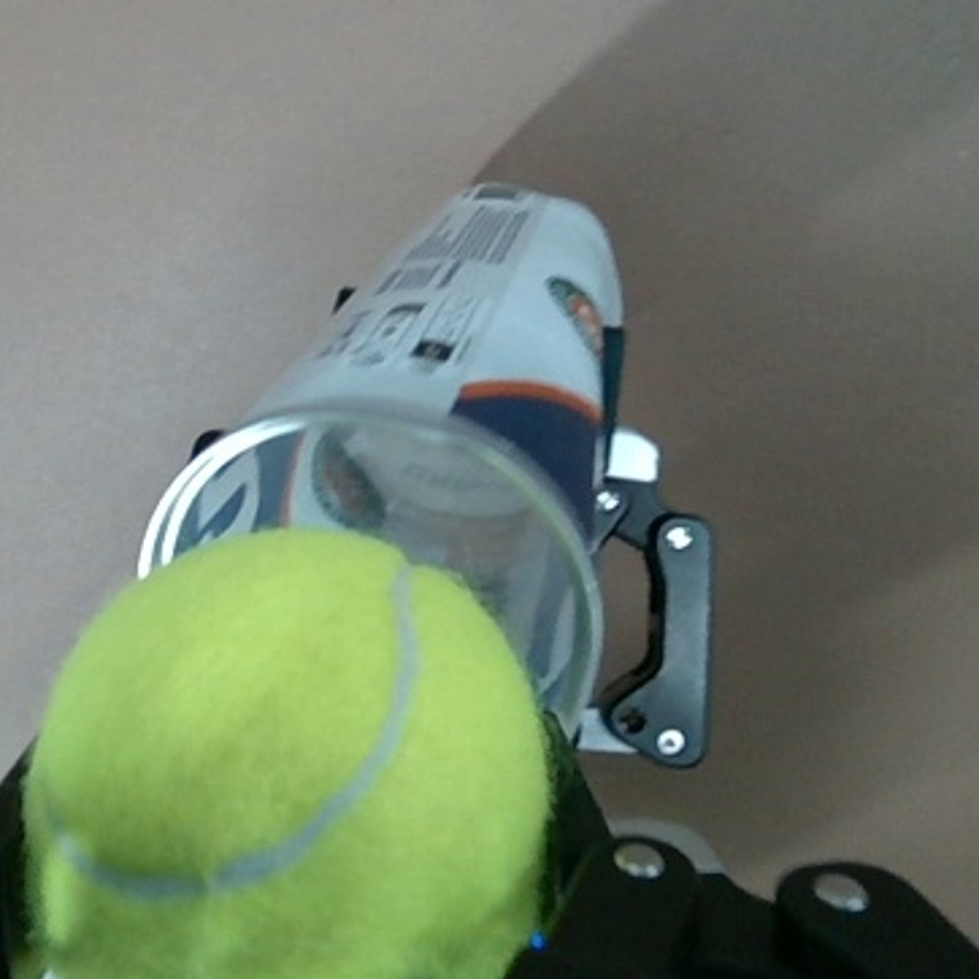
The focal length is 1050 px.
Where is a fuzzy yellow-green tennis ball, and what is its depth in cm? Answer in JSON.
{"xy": [285, 793], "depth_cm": 10.7}
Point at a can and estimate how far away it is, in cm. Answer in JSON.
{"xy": [434, 428], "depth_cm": 15.6}
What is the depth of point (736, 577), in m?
0.385
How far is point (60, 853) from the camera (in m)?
0.114
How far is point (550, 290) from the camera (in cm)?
21.9
